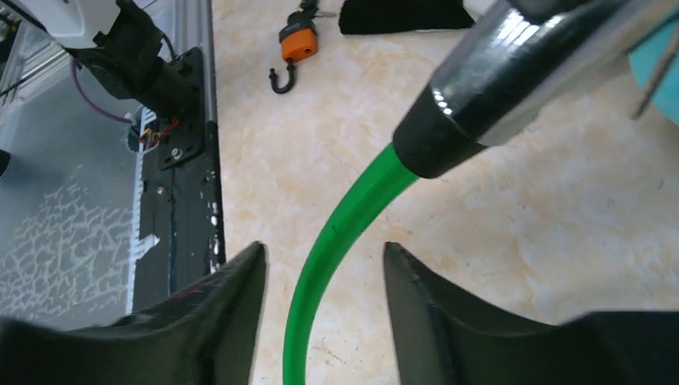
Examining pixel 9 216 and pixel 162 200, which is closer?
pixel 162 200

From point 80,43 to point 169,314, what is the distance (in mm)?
413

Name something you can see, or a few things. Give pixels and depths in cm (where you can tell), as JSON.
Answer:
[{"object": "cylinder", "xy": [505, 76], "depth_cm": 6.5}, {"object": "green cable", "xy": [334, 239]}]

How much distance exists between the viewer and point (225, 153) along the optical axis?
0.445 m

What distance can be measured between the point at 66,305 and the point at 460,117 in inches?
21.27

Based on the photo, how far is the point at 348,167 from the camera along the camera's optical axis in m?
0.361

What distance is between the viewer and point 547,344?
1.70 inches

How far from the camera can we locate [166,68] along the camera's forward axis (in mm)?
464

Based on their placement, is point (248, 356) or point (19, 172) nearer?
point (248, 356)

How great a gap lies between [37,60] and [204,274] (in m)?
0.787

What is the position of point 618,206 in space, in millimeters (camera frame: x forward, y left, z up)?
(254, -193, -10)

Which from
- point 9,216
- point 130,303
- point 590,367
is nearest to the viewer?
point 590,367

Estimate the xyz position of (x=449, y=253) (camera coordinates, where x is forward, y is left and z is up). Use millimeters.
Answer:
(290, -86, -48)

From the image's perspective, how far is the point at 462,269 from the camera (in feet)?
0.921

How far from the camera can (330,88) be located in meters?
0.413

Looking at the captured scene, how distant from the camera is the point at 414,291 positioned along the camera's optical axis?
0.313ft

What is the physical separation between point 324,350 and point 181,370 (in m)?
0.257

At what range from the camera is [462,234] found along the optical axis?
291 mm
